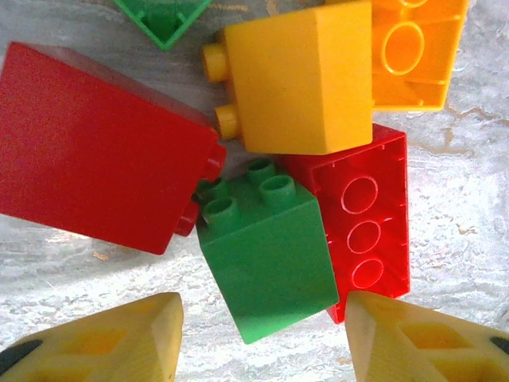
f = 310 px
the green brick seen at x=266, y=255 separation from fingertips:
2 cm
